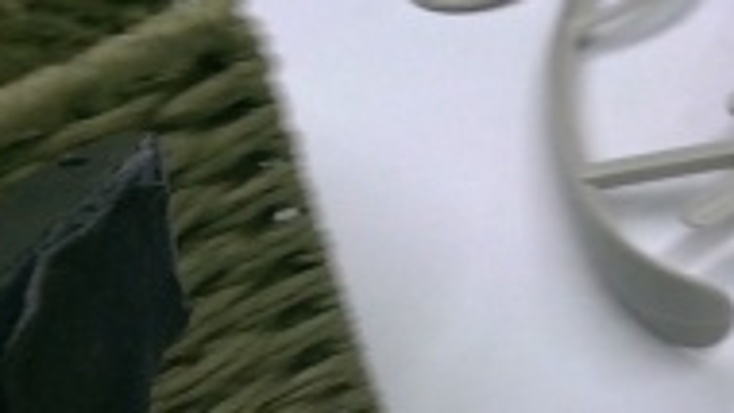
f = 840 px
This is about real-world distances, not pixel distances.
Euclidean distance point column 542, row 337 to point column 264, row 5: 10.6 inches.
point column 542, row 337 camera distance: 8.8 inches.
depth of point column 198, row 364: 6.3 inches.
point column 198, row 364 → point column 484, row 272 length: 4.4 inches.
